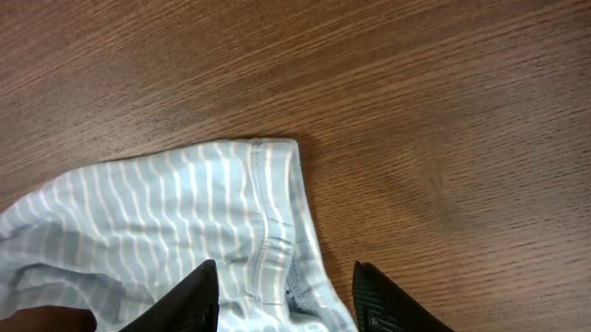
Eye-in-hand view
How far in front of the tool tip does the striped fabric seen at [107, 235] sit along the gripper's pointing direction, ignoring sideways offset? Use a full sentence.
In the gripper's forward direction, the gap from the tips to the striped fabric measures 84 mm.
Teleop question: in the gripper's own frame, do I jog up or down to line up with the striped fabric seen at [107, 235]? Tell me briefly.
It's down.
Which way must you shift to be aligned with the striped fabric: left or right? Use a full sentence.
With the gripper as reference, the striped fabric sits to the left.
